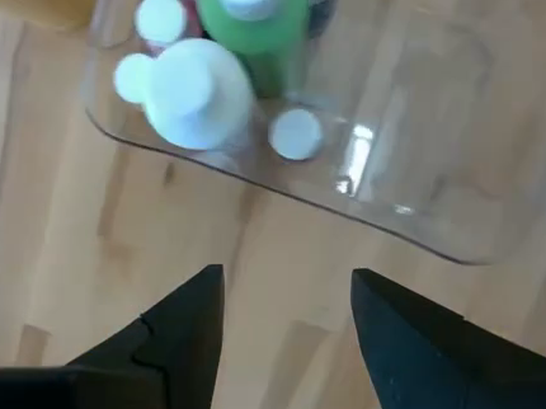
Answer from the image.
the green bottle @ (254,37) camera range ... 18.0 cm
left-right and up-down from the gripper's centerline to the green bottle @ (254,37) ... 0.9 cm left, 6.6 cm up
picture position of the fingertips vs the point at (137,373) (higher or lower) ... higher
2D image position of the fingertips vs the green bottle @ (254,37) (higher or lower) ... lower
